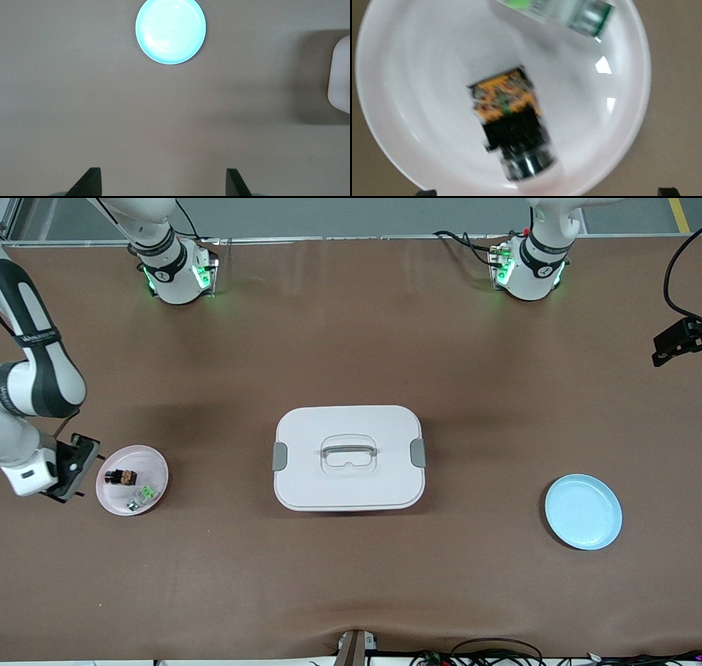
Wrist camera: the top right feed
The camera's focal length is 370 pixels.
In the gripper's own frame, what is the left/right and up/down move toward the plate seen at x=406, y=69? 9.9 cm to the left, then 4.3 cm up
Camera distance of the plate seen at x=406, y=69? 24.7 cm
